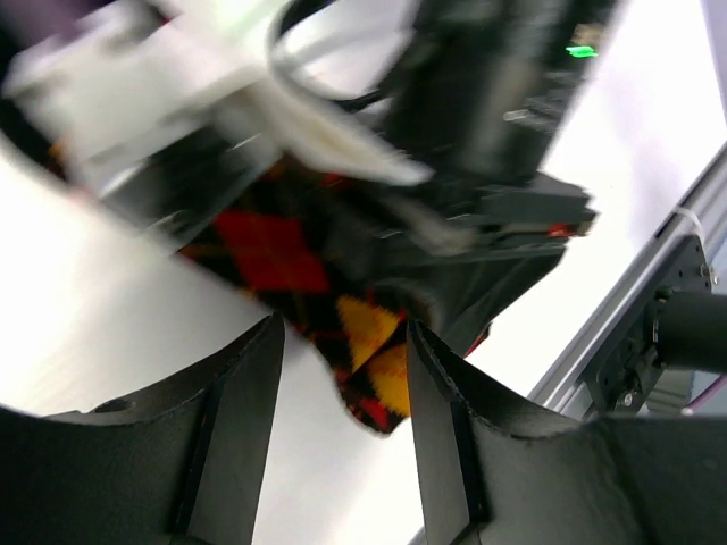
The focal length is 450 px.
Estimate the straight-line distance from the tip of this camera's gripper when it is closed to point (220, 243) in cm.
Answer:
6.4

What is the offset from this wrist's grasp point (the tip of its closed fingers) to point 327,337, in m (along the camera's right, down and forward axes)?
(-0.009, 0.010, 0.046)

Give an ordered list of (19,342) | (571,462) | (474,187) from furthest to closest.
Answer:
(19,342) > (474,187) > (571,462)

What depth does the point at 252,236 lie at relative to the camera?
182 mm

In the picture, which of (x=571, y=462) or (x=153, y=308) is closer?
(x=571, y=462)

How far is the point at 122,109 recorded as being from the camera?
0.085 m

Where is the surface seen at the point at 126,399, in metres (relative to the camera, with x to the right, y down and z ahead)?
(-0.043, 0.022, 0.080)

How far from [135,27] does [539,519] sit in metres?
0.116

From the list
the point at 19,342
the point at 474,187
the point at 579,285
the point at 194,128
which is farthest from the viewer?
the point at 579,285

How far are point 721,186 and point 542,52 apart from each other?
472 millimetres

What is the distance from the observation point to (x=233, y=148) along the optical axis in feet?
0.302

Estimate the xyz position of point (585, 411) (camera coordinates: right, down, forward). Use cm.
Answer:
(17.0, 10.3, 33.4)

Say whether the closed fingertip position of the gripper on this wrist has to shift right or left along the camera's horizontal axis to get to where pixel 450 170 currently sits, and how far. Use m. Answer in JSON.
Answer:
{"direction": "right", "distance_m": 0.029}

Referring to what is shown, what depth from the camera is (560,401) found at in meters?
0.316

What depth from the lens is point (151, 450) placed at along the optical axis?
5.9cm

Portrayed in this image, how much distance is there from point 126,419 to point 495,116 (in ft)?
0.359

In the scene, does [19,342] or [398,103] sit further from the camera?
[19,342]

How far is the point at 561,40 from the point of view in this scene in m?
0.114

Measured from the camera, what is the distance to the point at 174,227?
95 mm

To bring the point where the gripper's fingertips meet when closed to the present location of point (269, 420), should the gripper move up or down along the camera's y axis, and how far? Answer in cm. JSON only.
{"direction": "down", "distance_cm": 2.5}

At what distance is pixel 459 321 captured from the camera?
0.597 feet

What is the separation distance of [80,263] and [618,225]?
0.365 meters

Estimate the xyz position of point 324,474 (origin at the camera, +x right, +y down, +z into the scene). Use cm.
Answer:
(-1.8, 9.7, 21.6)

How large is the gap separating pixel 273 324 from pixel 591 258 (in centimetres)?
28.2

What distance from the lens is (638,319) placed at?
1.149ft

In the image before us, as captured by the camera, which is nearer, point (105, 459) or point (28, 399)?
point (105, 459)
